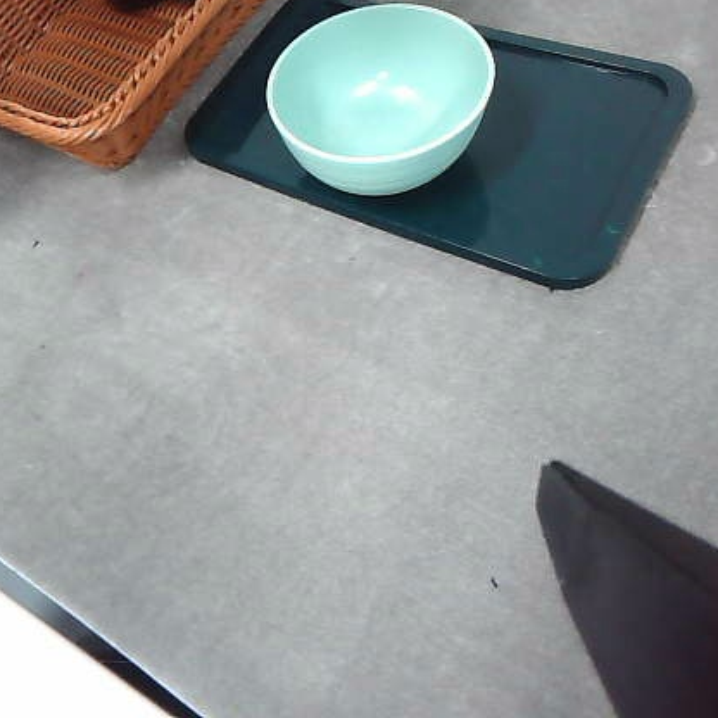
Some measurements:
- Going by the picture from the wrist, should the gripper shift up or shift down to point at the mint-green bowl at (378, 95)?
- up
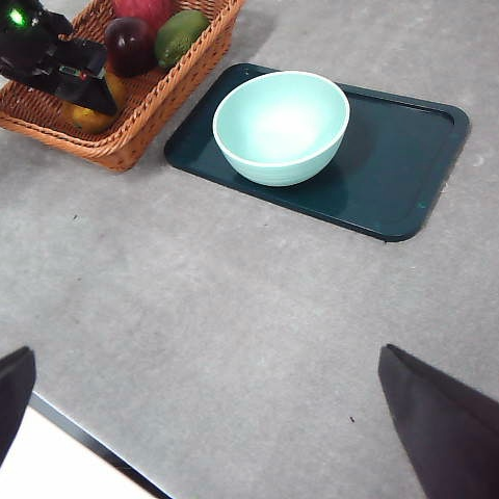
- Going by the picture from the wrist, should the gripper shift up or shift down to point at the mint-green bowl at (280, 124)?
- up
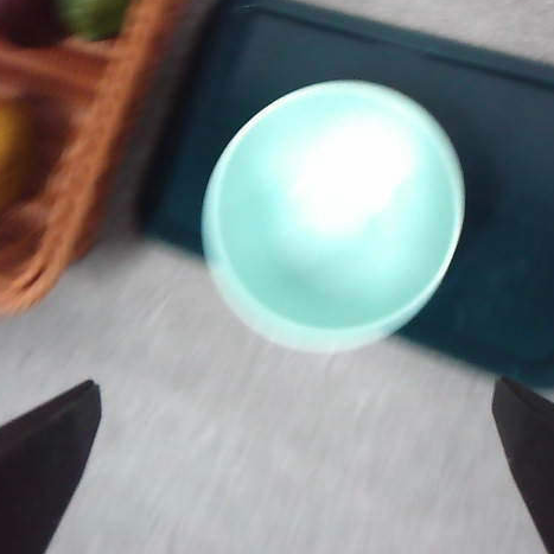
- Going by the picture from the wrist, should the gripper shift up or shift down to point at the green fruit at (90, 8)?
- up
